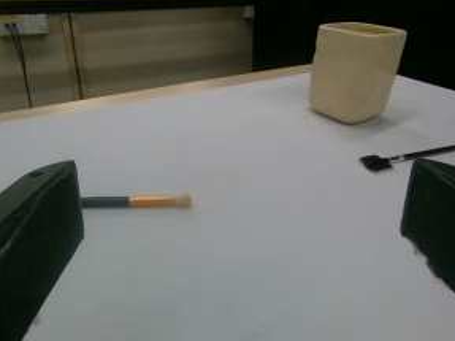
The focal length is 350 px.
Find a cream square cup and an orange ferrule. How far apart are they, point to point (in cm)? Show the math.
Cream square cup: at (355, 72), depth: about 39.7 cm
Orange ferrule: at (135, 200), depth: about 27.5 cm
Difference across the image: about 26.3 cm
Depth difference = 39.7 - 27.5 = 12.2 cm
Total distance = sqrt(difference across the image^2 + depth difference^2) = sqrt(26.3^2 + 12.2^2) = 29.0 cm
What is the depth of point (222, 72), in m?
1.922
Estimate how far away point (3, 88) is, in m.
1.350
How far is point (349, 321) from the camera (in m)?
0.192
